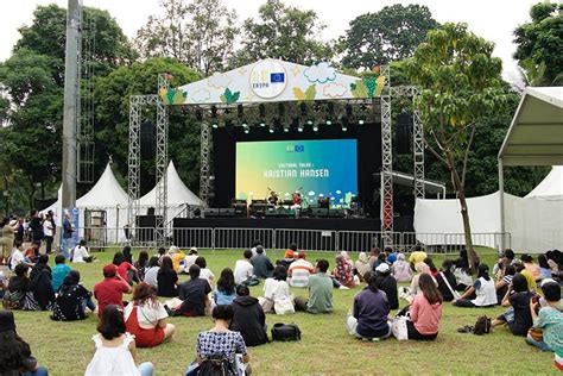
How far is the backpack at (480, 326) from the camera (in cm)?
768.8
